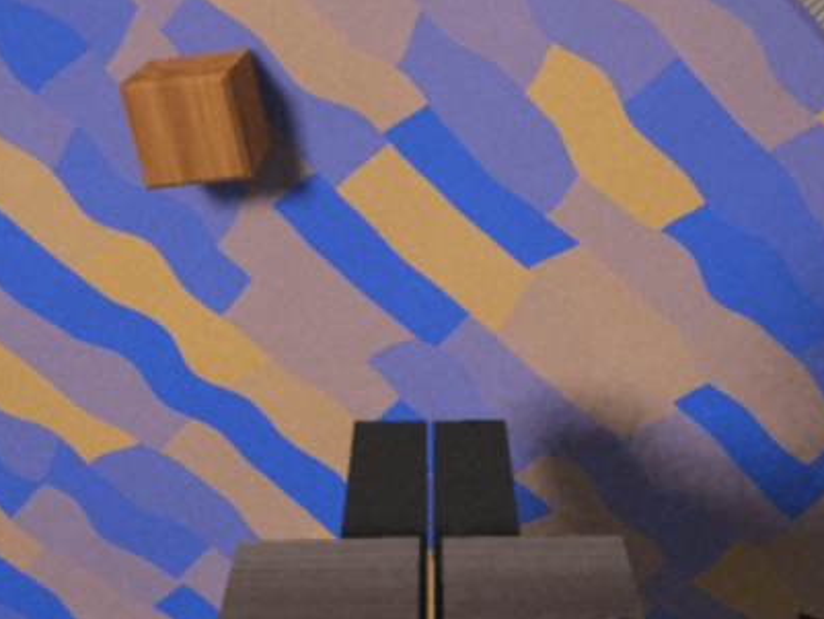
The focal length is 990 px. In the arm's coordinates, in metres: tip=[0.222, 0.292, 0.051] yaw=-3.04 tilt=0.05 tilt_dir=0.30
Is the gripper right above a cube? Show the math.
Cube: at (196, 118)
Where the gripper would land: (443, 281)
Error right in the image ≈ -0.042 m
Error up in the image ≈ 0.040 m
Image right, in the arm's axes = (cos(yaw), sin(yaw)) = (cos(-3.04), sin(-3.04)) = (-0.995, -0.101)
Image up, in the arm's axes = (-sin(yaw), cos(yaw)) = (0.101, -0.995)
Move = error right × image right + error up × image up = -0.042 × (-0.995, -0.101) + 0.040 × (0.101, -0.995) = (0.046, -0.036) m
Goal = tip + move = (0.222, 0.292) + (0.046, -0.036) = (0.268, 0.256) m
Length of the move = √(0.046² + (-0.036)²) = 0.058 m
Lined up (within 0.02 m)? 0.058 ≥ 0.02, so no
